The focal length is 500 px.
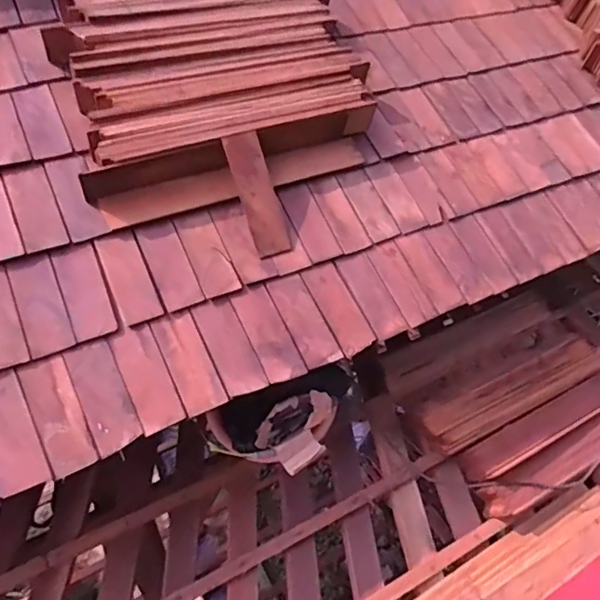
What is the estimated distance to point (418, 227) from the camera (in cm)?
112.3

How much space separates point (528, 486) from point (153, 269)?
97.6cm

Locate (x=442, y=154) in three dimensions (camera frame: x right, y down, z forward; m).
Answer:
(0.342, -0.348, 1.209)

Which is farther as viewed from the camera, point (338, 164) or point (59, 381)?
point (338, 164)

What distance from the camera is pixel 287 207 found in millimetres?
1055

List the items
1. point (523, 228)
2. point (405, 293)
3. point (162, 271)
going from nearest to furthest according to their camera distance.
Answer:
point (162, 271) < point (405, 293) < point (523, 228)

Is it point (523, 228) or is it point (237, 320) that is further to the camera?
point (523, 228)

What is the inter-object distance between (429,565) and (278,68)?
1161 mm

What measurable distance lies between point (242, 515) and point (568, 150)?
121.0 cm

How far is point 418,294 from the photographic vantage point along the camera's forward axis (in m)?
1.065

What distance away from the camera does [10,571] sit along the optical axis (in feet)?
3.369

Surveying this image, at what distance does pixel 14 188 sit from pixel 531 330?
1.345 m

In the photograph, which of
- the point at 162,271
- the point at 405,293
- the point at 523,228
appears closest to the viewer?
the point at 162,271

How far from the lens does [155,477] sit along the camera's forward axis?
115.6 centimetres

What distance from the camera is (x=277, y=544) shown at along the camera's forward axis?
111.7 cm

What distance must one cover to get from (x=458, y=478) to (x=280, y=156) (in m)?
0.864

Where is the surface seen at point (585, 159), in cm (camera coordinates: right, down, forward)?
(73.2, -36.0, 129.4)

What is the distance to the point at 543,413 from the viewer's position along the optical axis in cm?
128.9

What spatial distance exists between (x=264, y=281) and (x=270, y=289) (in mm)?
21

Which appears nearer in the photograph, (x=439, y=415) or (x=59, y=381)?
(x=59, y=381)

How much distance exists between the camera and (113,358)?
88.7cm

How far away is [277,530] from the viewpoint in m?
1.148

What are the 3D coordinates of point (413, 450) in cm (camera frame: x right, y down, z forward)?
(27.8, 36.9, 124.2)
